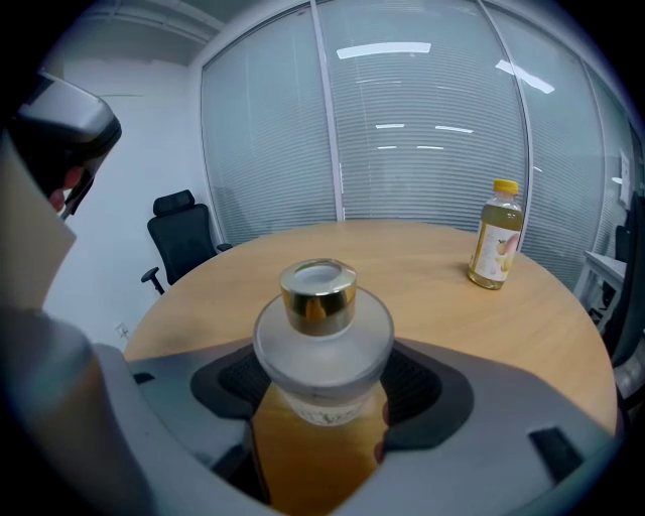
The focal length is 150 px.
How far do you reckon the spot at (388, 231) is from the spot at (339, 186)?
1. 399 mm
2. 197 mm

1

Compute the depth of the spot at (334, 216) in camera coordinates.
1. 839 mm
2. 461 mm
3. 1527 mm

1

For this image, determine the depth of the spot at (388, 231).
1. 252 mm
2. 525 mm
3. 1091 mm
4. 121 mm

2

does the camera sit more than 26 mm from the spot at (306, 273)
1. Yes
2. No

1

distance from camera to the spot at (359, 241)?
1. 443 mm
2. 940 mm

1

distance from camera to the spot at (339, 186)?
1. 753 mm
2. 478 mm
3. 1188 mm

1

